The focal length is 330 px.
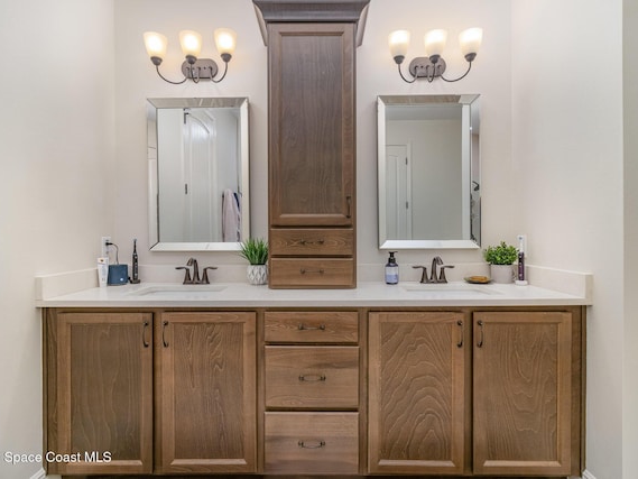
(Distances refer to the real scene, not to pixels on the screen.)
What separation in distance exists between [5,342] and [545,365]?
2.19 m

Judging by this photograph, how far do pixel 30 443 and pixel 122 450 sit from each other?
0.37 meters

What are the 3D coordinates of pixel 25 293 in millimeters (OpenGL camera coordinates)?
(-1228, -225, -1381)

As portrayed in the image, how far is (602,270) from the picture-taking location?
1.34 meters

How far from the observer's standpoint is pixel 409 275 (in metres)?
2.00

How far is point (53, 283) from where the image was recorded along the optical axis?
58.1 inches

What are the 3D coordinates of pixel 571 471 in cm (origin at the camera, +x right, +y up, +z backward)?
(106, -98, -141)

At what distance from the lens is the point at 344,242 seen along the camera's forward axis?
172cm

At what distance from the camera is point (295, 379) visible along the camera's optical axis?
1424 mm

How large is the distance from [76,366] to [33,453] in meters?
0.39

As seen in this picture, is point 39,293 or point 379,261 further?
point 379,261

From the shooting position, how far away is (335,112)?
66.3 inches

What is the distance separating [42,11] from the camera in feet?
4.81

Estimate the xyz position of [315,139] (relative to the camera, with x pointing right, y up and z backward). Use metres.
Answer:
(-0.02, 0.51, -1.69)

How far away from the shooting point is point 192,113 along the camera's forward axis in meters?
2.02

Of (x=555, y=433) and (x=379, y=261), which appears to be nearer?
(x=555, y=433)

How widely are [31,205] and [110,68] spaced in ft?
3.41

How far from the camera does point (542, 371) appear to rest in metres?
1.41

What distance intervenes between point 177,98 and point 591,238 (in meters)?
2.26

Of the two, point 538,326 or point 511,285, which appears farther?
point 511,285

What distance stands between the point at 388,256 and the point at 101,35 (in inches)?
82.5
